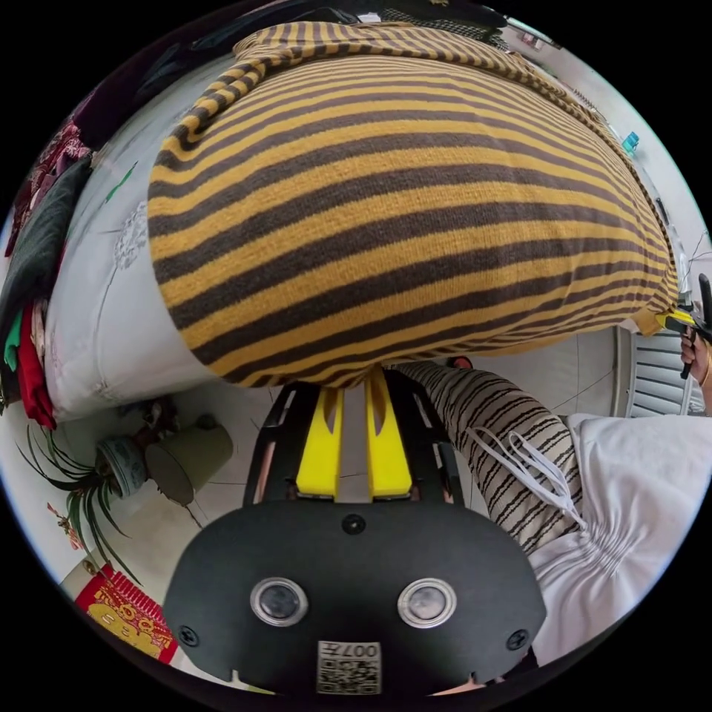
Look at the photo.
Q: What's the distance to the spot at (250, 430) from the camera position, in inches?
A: 38.7 in
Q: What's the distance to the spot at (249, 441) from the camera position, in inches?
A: 38.7 in
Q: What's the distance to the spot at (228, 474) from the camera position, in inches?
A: 38.7 in
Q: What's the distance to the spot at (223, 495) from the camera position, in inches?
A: 37.9 in
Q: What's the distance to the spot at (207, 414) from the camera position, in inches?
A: 37.5 in
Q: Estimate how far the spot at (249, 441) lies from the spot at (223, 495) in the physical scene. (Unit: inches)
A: 18.6 in
